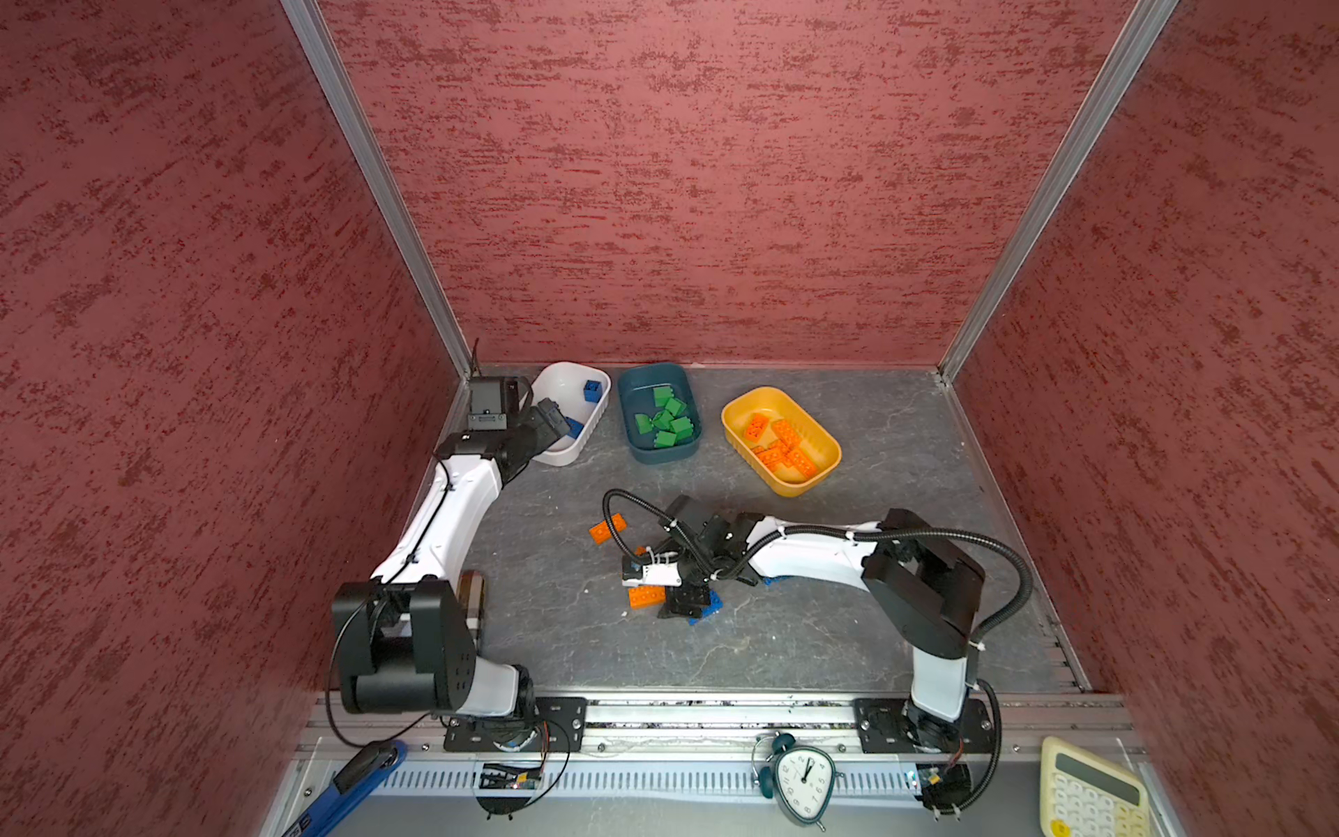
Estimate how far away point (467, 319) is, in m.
1.18
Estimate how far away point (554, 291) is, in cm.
110.1
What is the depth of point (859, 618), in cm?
86.5
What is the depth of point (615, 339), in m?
1.22
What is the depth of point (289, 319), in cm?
71.8
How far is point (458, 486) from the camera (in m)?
0.55
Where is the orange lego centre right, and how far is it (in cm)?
(775, 461), 104.5 cm
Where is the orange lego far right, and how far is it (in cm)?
(791, 438), 108.0 cm
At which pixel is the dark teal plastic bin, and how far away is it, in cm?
(663, 423), 110.4 cm
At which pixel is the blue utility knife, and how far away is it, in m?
(365, 771), 0.682 m
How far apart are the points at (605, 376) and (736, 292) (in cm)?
34.4
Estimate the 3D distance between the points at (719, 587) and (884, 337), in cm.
70.8
